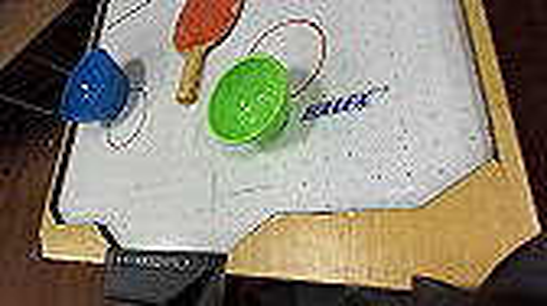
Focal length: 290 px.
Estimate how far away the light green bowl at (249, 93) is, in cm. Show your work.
Physical size ≈ 10.4 cm
Edges: (249, 56), (249, 141)
Size in pixels = 141 - 56 = 85 px
Distance = focal length * physical size / size in pixels = 290 * 10.4 / 85 = 35.5 cm
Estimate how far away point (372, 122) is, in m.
0.296
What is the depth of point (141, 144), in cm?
52.5
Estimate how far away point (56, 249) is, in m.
0.552
